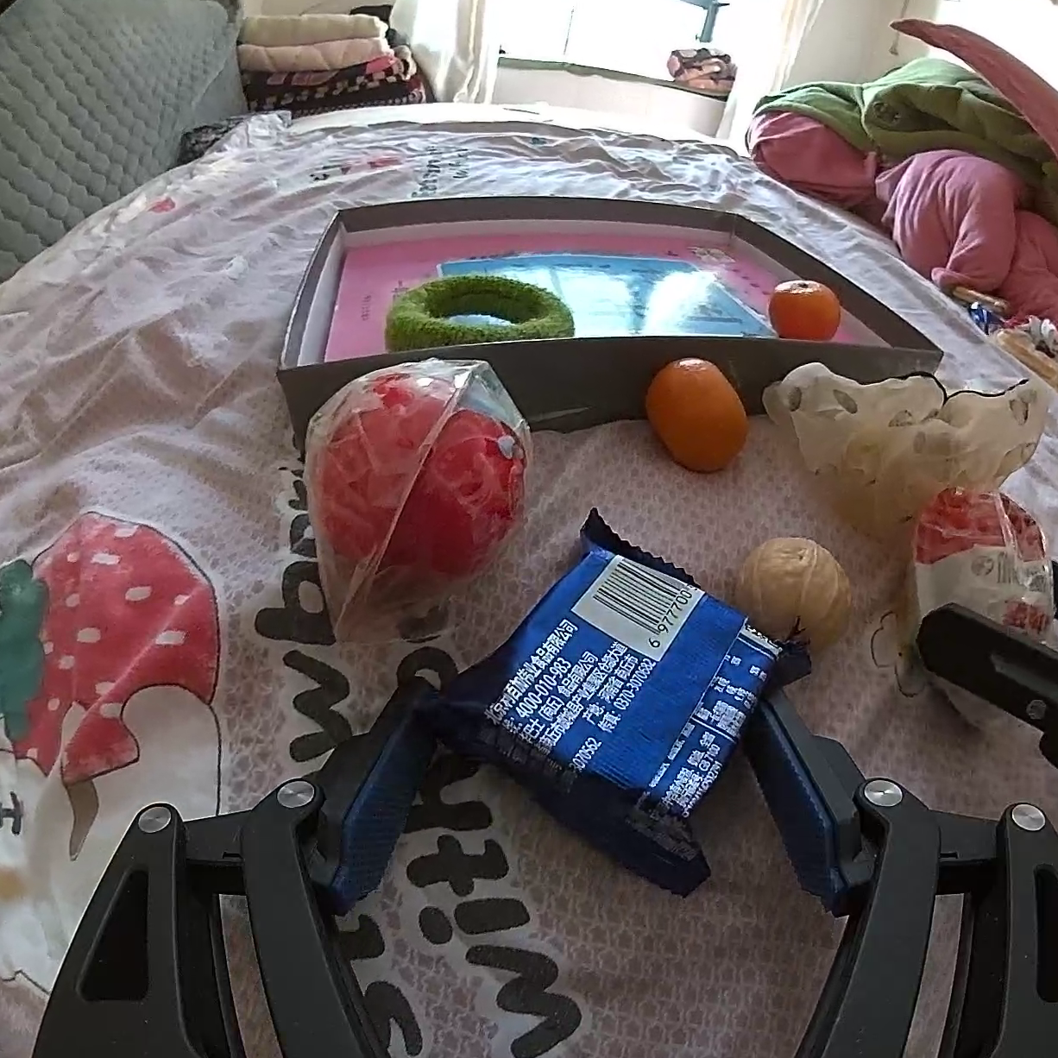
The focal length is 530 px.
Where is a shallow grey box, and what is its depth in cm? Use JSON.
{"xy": [605, 378], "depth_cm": 17.5}
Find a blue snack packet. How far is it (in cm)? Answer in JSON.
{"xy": [631, 697], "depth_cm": 9.7}
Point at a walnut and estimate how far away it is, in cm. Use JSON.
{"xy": [795, 591], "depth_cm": 12.5}
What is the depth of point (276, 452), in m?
0.157
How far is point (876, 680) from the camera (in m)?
0.135
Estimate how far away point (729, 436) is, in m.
0.167
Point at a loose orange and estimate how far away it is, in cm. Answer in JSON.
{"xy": [697, 414], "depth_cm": 16.3}
